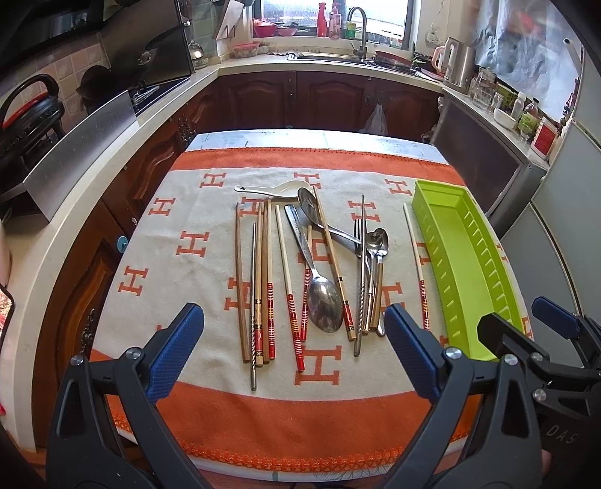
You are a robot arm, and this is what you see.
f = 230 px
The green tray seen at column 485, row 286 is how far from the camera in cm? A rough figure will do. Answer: 26 cm
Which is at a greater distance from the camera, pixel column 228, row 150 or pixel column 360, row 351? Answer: Pixel column 228, row 150
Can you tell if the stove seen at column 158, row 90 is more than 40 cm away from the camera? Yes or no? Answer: Yes
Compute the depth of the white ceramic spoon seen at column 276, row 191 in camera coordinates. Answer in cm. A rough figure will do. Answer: 37 cm
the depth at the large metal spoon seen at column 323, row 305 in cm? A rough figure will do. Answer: 25 cm
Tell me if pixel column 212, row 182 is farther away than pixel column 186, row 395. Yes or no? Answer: Yes
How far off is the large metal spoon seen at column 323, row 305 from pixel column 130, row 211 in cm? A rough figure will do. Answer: 45 cm
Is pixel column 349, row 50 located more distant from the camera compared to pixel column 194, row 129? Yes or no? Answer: Yes
